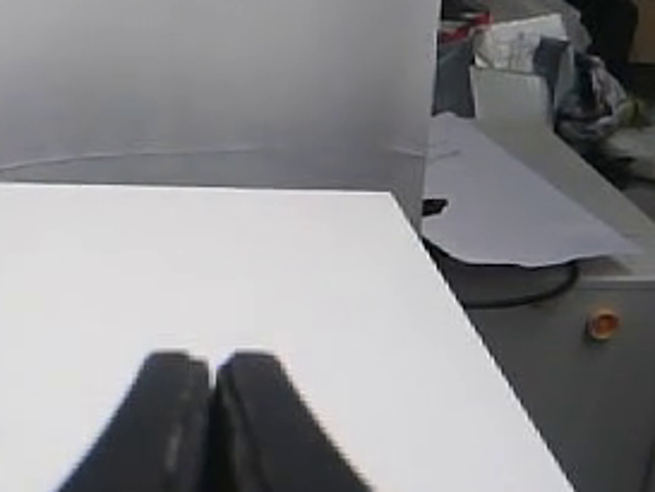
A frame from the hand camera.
Q1. Say which is more distant from the camera: the spot at pixel (346, 10) or the spot at pixel (377, 462). Tell me briefly.
A1. The spot at pixel (346, 10) is further.

Q2. what's the real distance the spot at pixel (476, 111) to the spot at (605, 291)
In m, please. No need to be exact. Tell me briefly.
A2. Roughly 1.79 meters in a straight line.

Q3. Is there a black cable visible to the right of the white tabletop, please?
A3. Yes, a black cable curves beneath the pale sheet to the right of the tabletop.

Q4. Find the depth of the spot at (605, 291). In m, please. No need to be exact. Tell me briefly.
A4. Roughly 1.01 meters from the viewpoint.

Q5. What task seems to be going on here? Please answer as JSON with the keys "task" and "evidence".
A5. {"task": "unclear", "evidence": "The gripper is over a bare white surface and is not visibly holding anything."}

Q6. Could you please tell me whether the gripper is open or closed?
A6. The gripper looks closed, with its two dark fingers almost touching.

